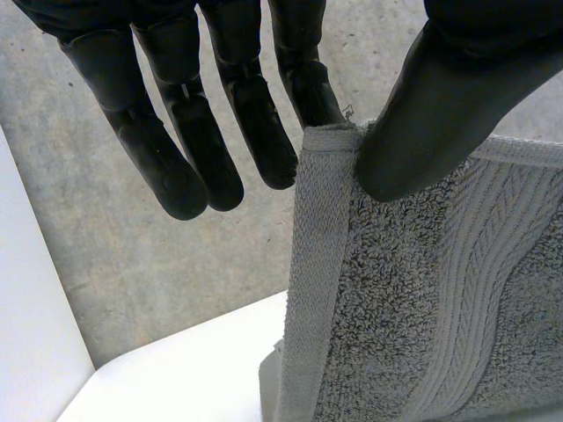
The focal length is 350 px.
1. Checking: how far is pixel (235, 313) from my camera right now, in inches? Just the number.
24.5
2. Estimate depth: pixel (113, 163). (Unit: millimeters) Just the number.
601
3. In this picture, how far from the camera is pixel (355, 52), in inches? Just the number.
26.7
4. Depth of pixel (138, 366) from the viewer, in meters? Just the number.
0.532
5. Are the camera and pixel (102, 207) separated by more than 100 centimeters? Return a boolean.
false
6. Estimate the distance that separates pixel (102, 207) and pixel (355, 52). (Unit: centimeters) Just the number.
55.8
